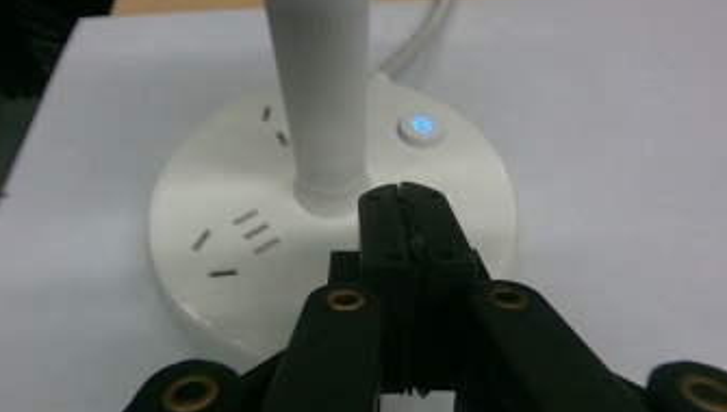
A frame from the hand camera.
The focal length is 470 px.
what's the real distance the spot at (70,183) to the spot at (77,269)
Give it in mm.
44 millimeters
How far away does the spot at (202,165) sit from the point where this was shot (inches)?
6.2 inches
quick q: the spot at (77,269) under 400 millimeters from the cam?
yes
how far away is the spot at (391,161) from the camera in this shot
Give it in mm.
157 millimeters
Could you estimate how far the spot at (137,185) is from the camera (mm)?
190 millimeters
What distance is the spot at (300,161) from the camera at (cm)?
13.3 centimeters
